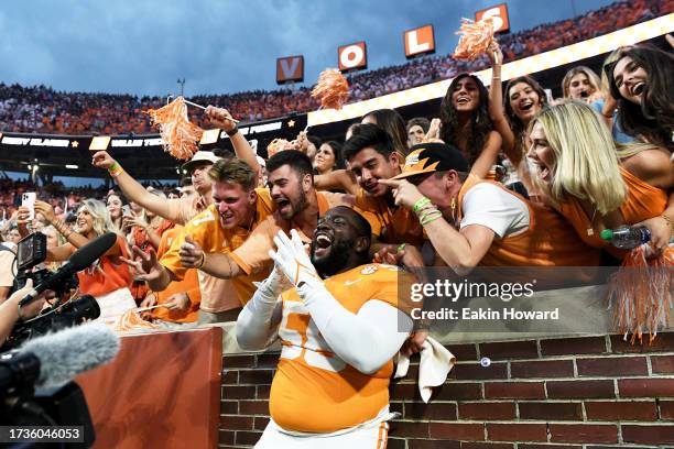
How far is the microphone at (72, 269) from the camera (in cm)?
177.4
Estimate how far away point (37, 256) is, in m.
2.06
